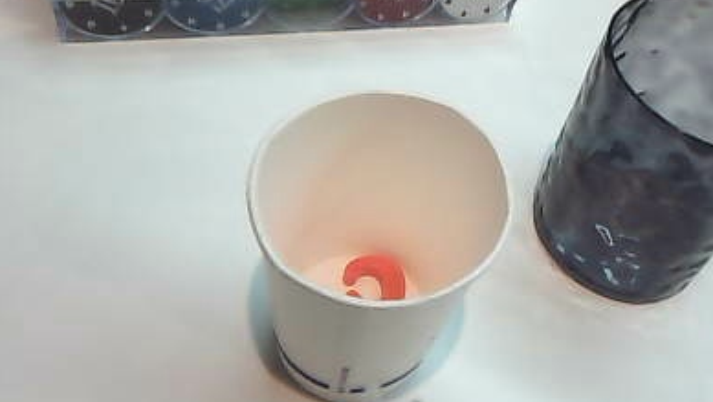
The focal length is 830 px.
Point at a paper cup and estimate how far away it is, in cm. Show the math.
Position in the image: (376, 173)
Endpoints: (358, 96), (413, 371)
Apparent size = sqrt((413 - 358)^2 + (371 - 96)^2) = 280 px
Actual size: about 8.7 cm
Distance from the camera = focal length * actual size / apparent size = 830 * 8.7 / 280 = 25.8 cm
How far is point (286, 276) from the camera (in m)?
0.205
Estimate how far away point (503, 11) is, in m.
0.411
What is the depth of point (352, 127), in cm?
25.6
